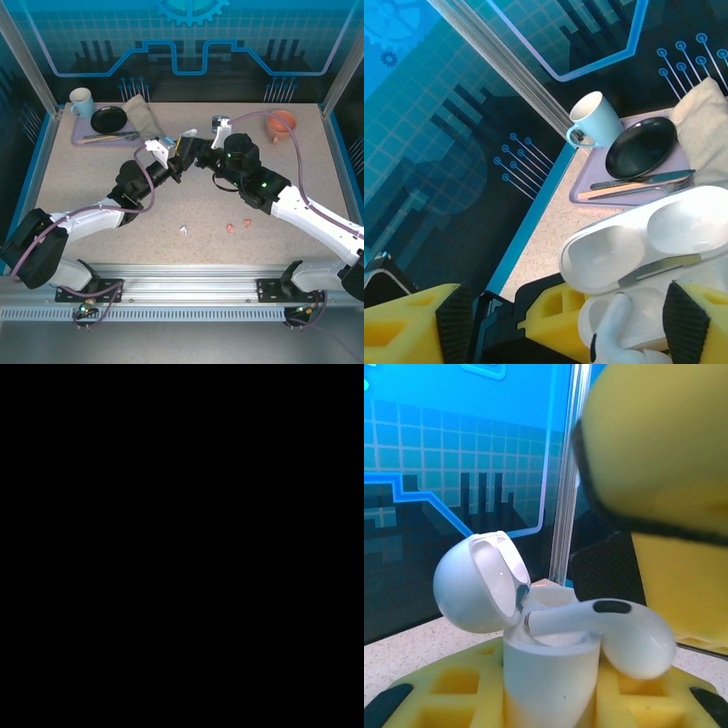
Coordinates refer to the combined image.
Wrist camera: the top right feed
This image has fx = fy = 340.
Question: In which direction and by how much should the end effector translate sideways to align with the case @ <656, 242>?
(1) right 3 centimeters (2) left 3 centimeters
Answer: (1)

